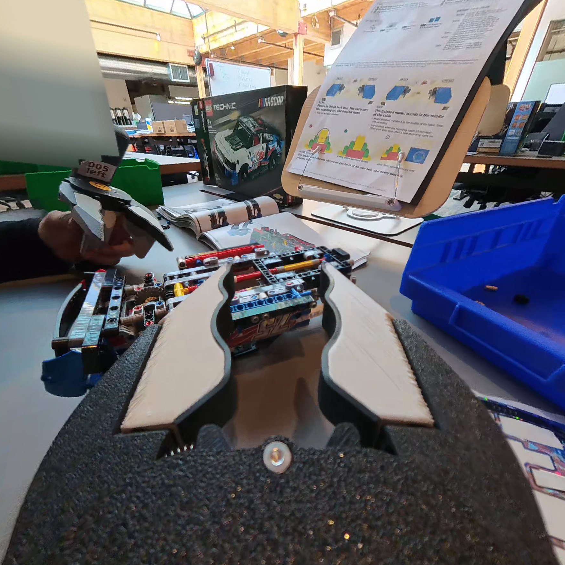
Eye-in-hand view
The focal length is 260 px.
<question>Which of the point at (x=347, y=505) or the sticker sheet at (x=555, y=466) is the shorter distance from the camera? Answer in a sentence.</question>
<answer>For the point at (x=347, y=505) versus the sticker sheet at (x=555, y=466), closer to the camera is the point at (x=347, y=505).</answer>
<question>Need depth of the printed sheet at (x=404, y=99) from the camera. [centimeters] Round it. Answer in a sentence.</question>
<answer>Seen from the camera, the printed sheet at (x=404, y=99) lies at a depth of 47 cm.</answer>
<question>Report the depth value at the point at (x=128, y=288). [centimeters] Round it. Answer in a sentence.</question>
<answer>The point at (x=128, y=288) appears at a camera distance of 22 cm.</answer>
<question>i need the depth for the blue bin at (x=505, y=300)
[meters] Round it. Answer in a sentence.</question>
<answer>Seen from the camera, the blue bin at (x=505, y=300) lies at a depth of 0.32 m.</answer>
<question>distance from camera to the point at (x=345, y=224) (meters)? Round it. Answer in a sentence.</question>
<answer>Measured from the camera, the point at (x=345, y=224) is 0.58 m away.</answer>
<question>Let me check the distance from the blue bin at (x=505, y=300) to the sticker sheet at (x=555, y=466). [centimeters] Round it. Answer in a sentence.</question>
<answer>The blue bin at (x=505, y=300) and the sticker sheet at (x=555, y=466) sit about 21 cm from each other.</answer>
